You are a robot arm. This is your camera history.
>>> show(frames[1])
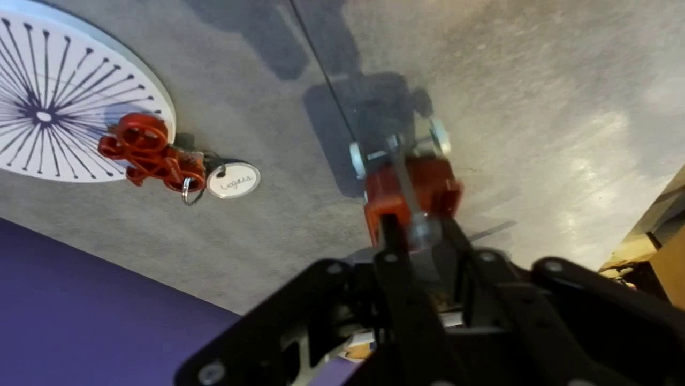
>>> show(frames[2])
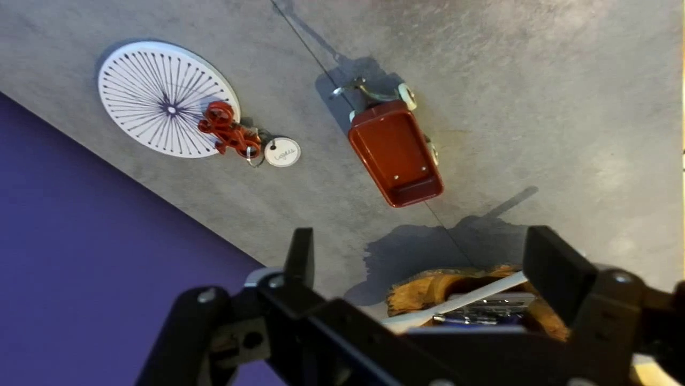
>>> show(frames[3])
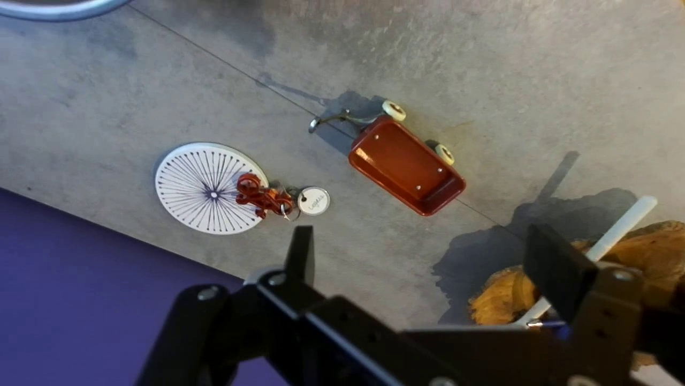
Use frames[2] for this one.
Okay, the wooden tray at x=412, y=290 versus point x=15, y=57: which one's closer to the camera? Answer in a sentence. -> It's point x=15, y=57.
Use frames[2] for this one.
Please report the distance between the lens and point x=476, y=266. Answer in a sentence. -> Point x=476, y=266 sits about 482 mm away.
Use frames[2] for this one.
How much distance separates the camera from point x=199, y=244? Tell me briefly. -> 433 mm, roughly.
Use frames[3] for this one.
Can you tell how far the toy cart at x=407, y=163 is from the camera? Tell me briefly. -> Around 333 mm.
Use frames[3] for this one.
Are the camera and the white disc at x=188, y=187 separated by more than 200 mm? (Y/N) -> Y
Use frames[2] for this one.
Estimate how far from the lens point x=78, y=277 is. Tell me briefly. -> Approximately 311 mm.
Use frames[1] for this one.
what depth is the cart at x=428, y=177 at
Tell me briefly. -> Approximately 183 mm.
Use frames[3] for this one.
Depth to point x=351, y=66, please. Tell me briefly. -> 306 mm.
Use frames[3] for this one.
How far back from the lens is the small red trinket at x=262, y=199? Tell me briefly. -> Looks like 363 mm.
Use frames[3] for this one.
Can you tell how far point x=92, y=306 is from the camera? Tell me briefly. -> About 347 mm.
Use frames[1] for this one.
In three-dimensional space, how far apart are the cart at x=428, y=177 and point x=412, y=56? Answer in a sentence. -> I get 55 mm.
